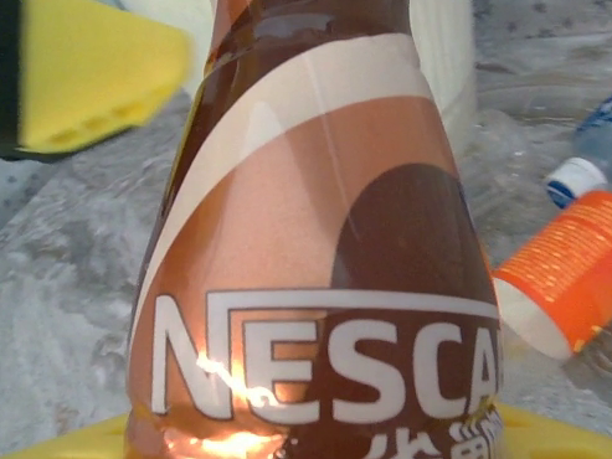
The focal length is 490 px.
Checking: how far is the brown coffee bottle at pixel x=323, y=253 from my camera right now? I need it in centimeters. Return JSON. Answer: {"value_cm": 5.4}
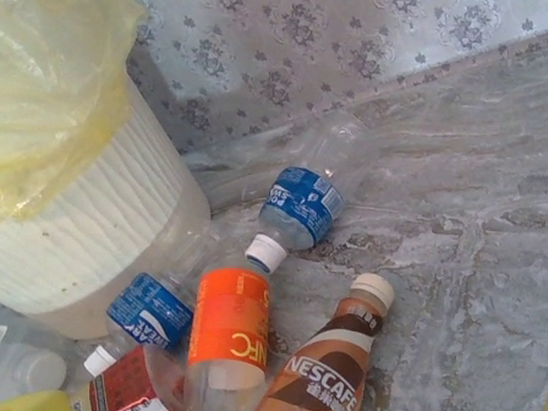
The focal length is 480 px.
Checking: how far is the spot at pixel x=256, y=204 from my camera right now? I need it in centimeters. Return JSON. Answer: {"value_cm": 51.6}
